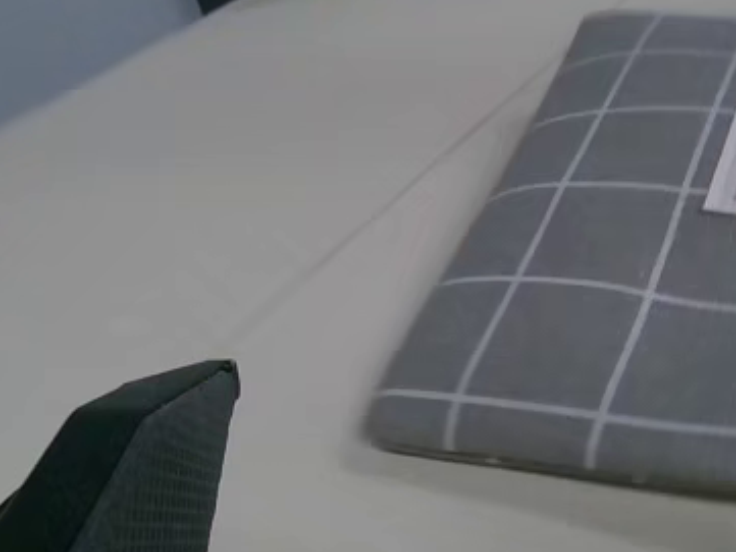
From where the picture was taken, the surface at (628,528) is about 15 cm away.
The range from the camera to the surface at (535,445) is 17 cm.
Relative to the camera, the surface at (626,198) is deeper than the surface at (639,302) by 3 cm.
